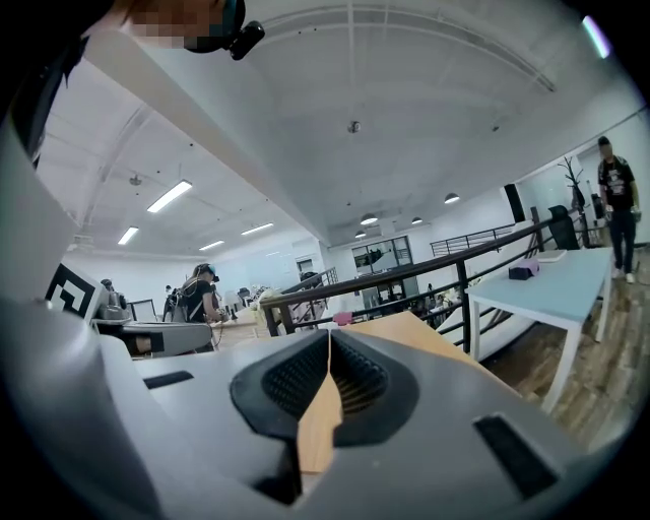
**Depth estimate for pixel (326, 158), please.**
304.6 centimetres

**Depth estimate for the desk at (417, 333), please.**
60.1 centimetres

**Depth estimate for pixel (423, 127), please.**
230.2 centimetres

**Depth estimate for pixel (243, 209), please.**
455.6 centimetres

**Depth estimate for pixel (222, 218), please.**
464.5 centimetres

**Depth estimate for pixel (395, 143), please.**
280.8 centimetres

